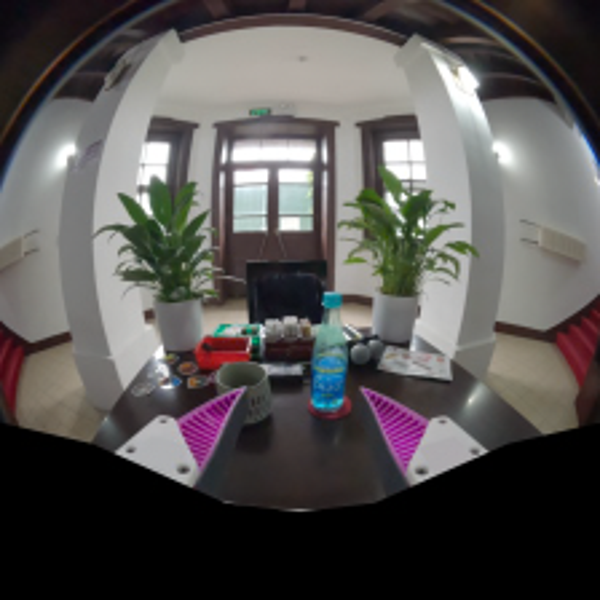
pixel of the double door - (279, 194)
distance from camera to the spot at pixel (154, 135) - 2.29 metres.
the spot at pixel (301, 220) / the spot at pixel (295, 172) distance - 0.83 metres.
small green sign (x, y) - (261, 111)
